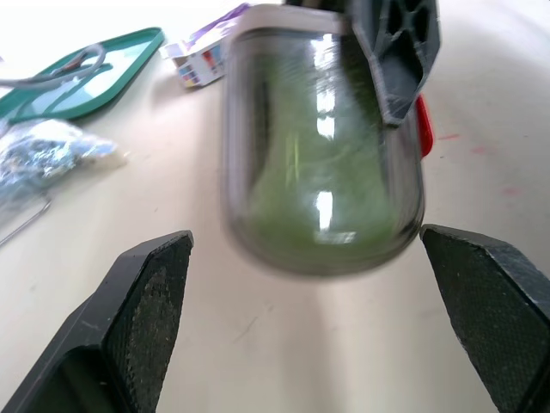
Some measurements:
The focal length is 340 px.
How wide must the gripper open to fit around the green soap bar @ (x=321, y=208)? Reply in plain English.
Side to side, the width of the green soap bar @ (x=321, y=208) is about 3.6 cm.

